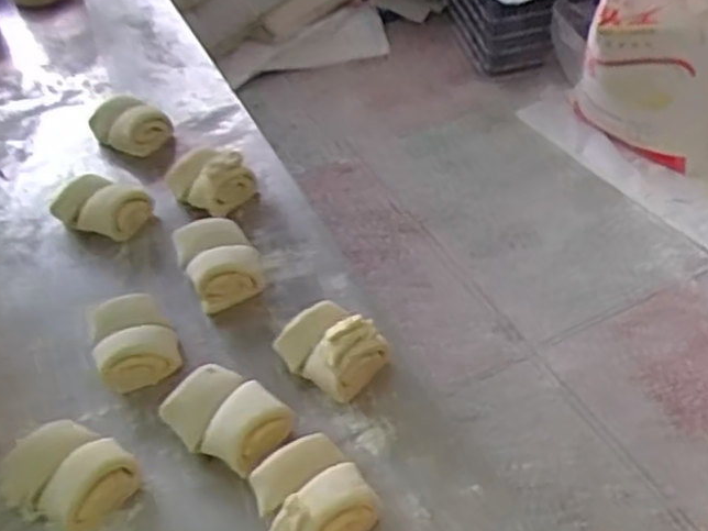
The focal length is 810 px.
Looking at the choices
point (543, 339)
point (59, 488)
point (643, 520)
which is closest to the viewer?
point (59, 488)

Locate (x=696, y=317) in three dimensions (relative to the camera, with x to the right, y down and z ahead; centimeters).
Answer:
(69.2, 10.4, 165.1)

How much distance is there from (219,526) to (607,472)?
3.281 feet

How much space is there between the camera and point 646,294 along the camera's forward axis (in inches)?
67.27

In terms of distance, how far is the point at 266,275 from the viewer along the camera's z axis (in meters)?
0.736

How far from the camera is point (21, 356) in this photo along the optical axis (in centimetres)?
69.2

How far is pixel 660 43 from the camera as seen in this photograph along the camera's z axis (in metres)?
1.832

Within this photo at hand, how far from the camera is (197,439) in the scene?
611mm

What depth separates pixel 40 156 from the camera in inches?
36.03

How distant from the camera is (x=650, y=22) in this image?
1798mm

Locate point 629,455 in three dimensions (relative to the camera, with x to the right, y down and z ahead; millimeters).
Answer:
(484, 334, 1441)

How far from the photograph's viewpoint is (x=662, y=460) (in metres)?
1.430

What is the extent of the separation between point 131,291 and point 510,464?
37.38 inches

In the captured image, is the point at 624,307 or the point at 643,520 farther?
the point at 624,307

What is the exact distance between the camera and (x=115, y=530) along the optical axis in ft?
1.893

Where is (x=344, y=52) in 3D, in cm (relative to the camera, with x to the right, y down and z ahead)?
(-3.1, -70.5, 268.2)

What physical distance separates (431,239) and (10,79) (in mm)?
1063

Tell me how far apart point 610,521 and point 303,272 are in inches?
34.56

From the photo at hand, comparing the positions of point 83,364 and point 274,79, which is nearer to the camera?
point 83,364

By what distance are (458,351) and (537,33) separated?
1113 millimetres

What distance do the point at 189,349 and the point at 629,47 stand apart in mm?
1507

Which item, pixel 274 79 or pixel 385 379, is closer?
pixel 385 379

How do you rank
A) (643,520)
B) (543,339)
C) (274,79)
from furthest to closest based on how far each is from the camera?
1. (274,79)
2. (543,339)
3. (643,520)
